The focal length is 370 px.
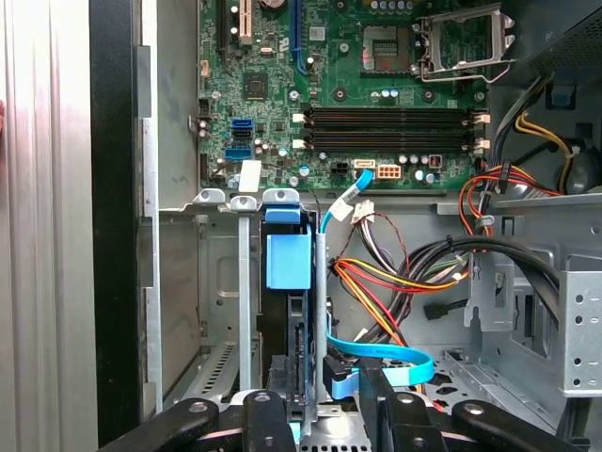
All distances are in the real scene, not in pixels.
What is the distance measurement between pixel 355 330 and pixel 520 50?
261 mm

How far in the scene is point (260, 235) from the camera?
7.15 inches

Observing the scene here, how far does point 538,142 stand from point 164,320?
0.336 meters

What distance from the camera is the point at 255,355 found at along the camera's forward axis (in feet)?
0.604

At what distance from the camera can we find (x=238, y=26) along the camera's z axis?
30.5cm

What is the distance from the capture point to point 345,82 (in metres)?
0.312

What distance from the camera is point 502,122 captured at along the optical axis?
12.25 inches

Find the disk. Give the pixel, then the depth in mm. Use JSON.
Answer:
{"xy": [294, 331], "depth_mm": 184}

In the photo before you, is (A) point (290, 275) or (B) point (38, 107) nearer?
(A) point (290, 275)

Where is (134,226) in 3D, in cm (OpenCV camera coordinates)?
(-7.2, -0.2, 16.0)

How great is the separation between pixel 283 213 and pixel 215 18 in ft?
0.747

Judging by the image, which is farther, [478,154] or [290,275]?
[478,154]

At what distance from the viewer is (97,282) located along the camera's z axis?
16.0 centimetres

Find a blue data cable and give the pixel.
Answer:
[381,351]

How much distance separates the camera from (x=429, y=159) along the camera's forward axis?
307mm

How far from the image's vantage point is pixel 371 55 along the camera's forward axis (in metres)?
0.310

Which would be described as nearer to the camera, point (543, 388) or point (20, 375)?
point (543, 388)

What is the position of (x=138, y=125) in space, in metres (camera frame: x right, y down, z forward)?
(-0.072, -0.047, 0.163)

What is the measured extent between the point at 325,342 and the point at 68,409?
0.295 metres
